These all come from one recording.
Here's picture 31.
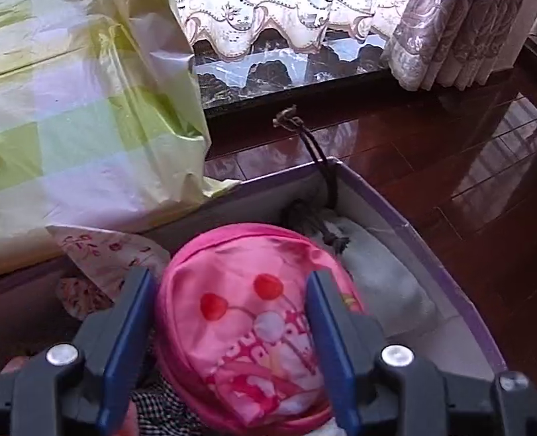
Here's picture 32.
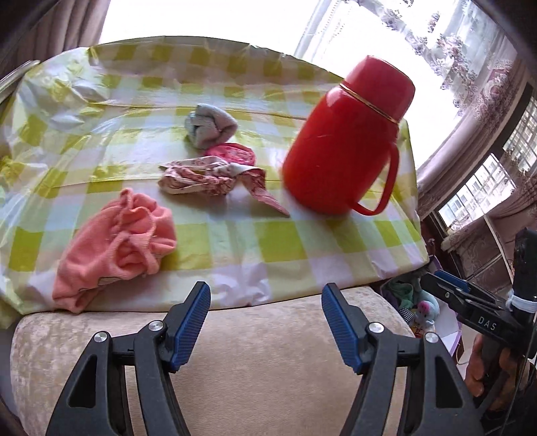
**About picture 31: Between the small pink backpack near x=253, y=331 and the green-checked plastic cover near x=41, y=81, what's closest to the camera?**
It's the small pink backpack.

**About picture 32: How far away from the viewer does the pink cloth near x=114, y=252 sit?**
About 13.7 cm.

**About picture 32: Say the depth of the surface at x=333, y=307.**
Approximately 9.4 cm.

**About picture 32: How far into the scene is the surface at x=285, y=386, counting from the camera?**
Approximately 10.6 cm.

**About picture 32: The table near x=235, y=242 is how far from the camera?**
I'd say 22.7 cm.

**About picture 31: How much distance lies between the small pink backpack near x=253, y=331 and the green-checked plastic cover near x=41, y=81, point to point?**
Approximately 28.2 cm.

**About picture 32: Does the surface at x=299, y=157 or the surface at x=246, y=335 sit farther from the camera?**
That's the surface at x=299, y=157.

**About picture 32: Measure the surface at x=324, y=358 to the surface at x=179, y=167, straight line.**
Approximately 25.7 cm.

